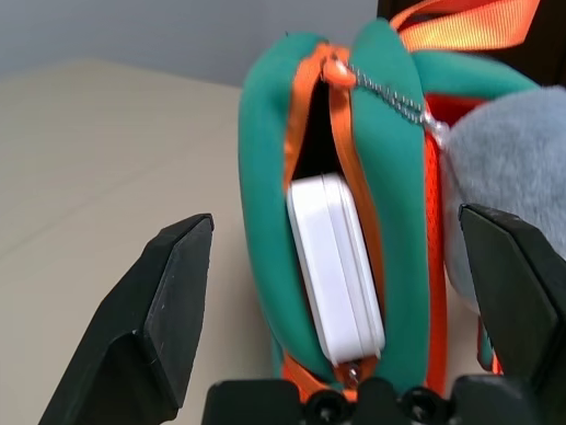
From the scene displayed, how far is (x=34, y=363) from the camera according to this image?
13.34 inches

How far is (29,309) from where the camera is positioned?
1.260ft

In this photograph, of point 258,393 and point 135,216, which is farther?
point 135,216

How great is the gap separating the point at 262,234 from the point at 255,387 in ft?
0.471

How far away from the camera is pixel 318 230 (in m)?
0.196

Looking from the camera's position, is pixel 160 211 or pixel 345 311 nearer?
pixel 345 311

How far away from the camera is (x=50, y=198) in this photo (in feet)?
1.738

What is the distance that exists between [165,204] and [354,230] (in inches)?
14.77

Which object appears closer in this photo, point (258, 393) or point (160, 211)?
point (258, 393)

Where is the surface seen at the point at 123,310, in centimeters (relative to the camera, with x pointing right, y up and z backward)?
(-3.0, -1.9, -8.4)

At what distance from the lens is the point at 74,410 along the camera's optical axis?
67 millimetres

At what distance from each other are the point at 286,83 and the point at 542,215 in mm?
120

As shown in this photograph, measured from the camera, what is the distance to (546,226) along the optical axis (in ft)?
0.511

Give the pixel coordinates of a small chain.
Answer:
(387, 91)

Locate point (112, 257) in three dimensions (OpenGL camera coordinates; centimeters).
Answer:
(-17.0, -4.5, -44.2)

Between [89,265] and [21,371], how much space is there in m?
0.121

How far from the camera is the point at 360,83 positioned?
190mm

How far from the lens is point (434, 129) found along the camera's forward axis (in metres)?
0.183
